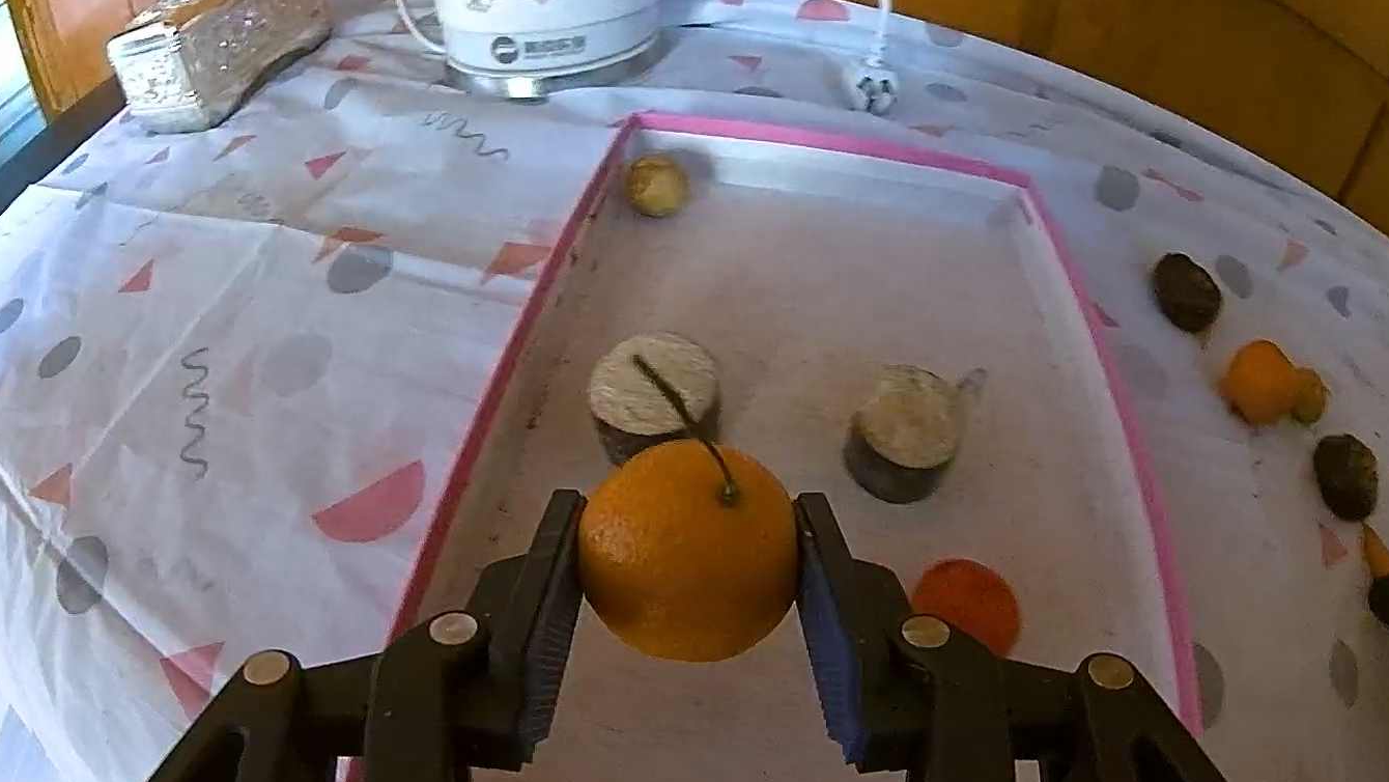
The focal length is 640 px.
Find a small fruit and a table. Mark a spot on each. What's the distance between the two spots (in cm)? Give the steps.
Small fruit: pixel (655, 183), depth ≈ 24.7 cm
Table: pixel (205, 281), depth ≈ 23.7 cm
Gap across the image ≈ 21.6 cm
Depth gap = 24.7 - 23.7 = 1.0 cm
Straight-line distance = √(gap across the image² + depth gap²) = √(21.6² + 1.0²) = 21.6 cm
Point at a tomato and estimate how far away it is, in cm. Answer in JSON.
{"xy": [964, 599], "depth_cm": 12.9}
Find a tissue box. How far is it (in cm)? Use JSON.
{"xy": [220, 36], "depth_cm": 33.5}
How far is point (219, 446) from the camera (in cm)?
17.7
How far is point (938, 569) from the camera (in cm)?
13.9
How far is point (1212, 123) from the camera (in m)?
0.378
